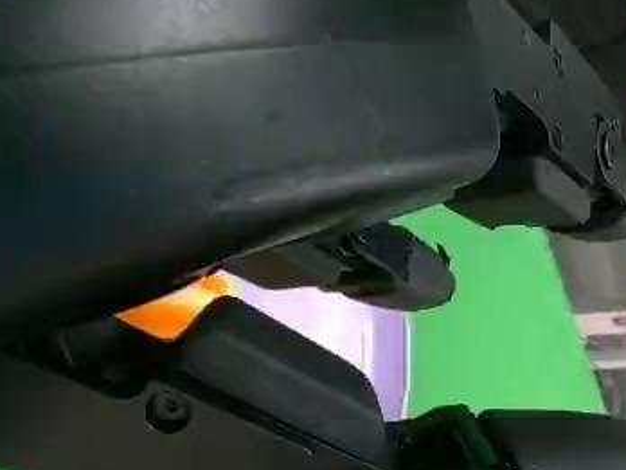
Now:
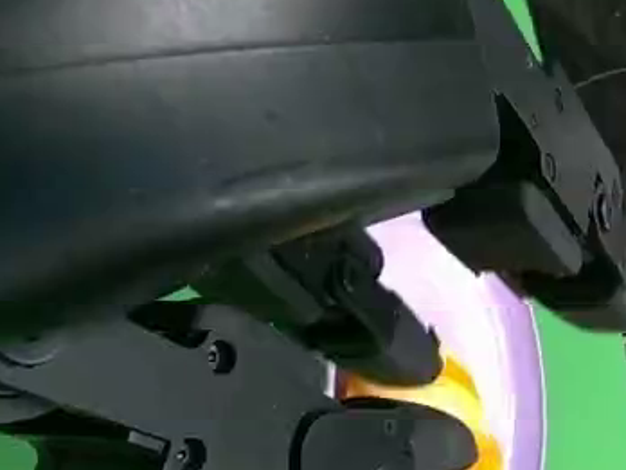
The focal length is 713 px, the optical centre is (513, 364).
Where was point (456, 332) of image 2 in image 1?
hidden
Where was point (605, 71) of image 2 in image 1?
out of view
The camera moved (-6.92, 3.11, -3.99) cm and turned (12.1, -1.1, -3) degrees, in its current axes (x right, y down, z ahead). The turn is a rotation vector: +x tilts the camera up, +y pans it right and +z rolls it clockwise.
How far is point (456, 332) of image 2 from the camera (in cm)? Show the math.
Same point in image 1: hidden, so can't triangulate
Estimated depth ≈ 36.6 cm
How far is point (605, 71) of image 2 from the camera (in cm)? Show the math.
Same point in image 1: out of view, so can't triangulate
Estimated depth ≈ 97.2 cm
